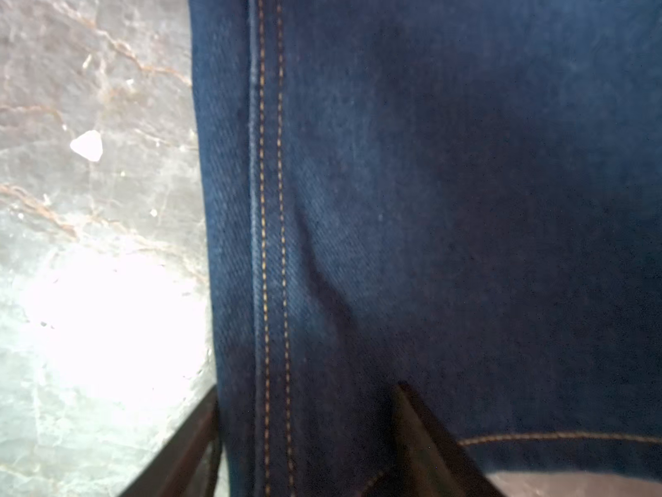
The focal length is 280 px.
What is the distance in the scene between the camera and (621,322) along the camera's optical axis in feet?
0.380

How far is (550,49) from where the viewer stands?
0.354 feet

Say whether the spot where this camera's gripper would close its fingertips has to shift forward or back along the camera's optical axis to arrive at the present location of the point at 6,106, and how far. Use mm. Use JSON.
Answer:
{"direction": "back", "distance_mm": 19}

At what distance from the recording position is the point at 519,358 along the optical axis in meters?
0.108

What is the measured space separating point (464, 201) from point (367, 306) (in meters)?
0.050

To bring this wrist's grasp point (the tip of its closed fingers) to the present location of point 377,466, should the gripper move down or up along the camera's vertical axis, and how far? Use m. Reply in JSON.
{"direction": "down", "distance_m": 0.019}

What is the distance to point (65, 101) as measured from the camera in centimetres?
8.0

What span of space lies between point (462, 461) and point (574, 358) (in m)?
0.077

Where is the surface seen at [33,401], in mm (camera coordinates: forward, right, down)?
(83, -97, 47)

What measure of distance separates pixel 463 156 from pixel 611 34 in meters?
0.070

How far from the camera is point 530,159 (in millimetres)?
110

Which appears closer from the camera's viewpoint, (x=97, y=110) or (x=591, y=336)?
(x=97, y=110)

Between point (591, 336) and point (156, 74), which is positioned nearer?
point (156, 74)

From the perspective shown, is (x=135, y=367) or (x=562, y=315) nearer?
(x=135, y=367)

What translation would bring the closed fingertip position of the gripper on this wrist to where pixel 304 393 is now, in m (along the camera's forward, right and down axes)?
(-0.005, 0.001, -0.005)

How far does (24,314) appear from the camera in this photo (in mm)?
81

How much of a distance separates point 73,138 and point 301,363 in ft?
0.325

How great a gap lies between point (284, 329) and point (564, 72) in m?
0.133

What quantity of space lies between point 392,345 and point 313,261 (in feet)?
0.126

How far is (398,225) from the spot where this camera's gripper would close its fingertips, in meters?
0.065

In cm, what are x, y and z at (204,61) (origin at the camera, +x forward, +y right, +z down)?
(8.4, -4.1, -5.6)

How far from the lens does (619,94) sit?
0.113m

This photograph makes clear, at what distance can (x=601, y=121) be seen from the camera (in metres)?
0.113

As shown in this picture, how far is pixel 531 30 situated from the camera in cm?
10.5

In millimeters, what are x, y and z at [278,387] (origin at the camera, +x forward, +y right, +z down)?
(88, -17, 41)
